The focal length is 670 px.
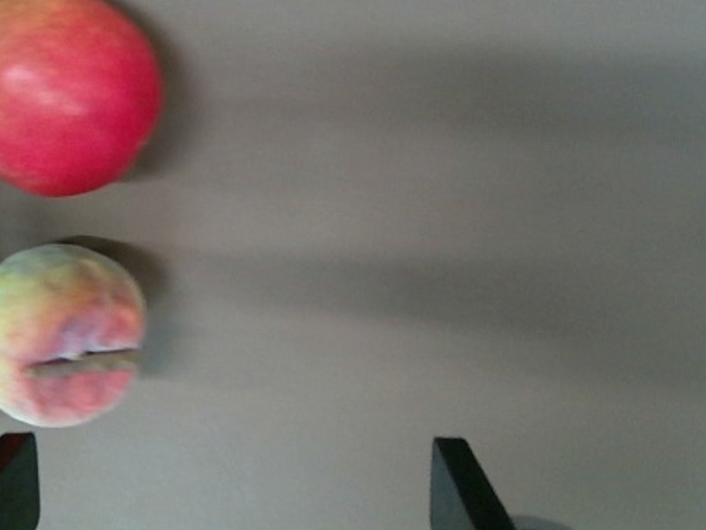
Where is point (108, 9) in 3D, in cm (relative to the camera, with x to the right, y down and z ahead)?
(-8.9, -9.3, 22.9)

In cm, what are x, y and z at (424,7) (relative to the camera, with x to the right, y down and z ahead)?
(2.8, -10.2, 26.2)

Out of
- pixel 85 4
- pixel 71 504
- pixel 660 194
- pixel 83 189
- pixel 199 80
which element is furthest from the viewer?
pixel 71 504

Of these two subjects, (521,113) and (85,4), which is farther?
(521,113)

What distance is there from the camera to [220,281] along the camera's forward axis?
321mm

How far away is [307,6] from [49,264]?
152mm

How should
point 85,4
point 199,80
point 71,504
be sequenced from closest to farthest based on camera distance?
1. point 85,4
2. point 199,80
3. point 71,504

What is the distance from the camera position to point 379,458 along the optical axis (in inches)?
14.65

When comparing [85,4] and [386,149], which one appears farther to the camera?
[386,149]

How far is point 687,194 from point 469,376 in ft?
0.425

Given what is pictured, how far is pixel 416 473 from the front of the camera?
0.377 meters

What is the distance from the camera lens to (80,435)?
0.369 meters

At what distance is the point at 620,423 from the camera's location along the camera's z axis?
0.358 m

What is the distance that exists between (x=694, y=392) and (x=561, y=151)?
0.147m

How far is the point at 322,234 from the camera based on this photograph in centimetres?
30.9

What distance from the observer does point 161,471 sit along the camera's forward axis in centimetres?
38.0

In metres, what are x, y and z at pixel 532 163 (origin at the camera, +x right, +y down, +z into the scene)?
(0.076, -0.044, 0.293)

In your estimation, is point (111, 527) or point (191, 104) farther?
point (111, 527)

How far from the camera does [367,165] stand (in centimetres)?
29.3

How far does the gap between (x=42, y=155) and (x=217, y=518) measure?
0.253 m

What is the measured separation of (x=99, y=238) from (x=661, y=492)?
0.320 m

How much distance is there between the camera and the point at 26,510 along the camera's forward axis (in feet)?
0.471

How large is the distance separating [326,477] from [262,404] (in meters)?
0.059
